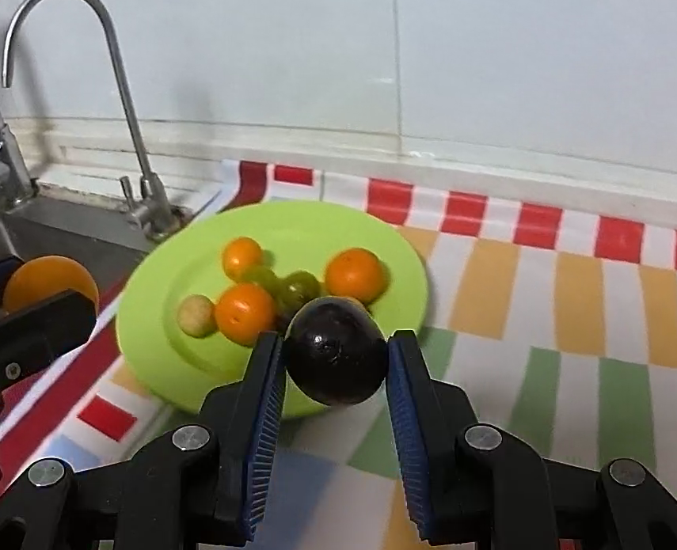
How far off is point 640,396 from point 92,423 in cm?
34.2

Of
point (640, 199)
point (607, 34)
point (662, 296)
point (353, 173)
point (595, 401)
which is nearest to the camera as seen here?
point (595, 401)

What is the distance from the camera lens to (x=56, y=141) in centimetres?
57.6

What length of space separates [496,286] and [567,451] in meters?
0.142

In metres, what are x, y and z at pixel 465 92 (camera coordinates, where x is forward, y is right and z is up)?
(0.368, 0.105, 0.146)

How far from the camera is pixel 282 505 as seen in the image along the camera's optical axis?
234 mm

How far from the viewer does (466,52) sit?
34.5 cm

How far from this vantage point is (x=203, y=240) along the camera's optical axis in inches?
15.52

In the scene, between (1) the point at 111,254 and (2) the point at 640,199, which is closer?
(2) the point at 640,199

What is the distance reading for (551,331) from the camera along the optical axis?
12.17 inches

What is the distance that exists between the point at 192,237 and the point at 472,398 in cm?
25.4

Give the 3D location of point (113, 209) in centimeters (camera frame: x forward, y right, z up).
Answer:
(50.8, -25.4, 6.9)

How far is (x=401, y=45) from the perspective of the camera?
36.1 centimetres

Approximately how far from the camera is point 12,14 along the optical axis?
1.572ft

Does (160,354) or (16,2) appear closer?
(160,354)

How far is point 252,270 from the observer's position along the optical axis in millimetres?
338

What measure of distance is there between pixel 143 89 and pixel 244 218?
220 millimetres

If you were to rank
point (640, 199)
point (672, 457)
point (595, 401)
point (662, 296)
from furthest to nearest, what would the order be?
point (640, 199) > point (662, 296) > point (595, 401) > point (672, 457)

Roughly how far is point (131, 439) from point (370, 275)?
185 mm

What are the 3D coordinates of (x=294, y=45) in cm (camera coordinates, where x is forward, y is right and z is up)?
(39.3, -3.8, 20.0)

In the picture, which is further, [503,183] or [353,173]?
[353,173]

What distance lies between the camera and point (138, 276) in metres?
0.357

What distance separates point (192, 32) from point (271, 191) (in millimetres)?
178
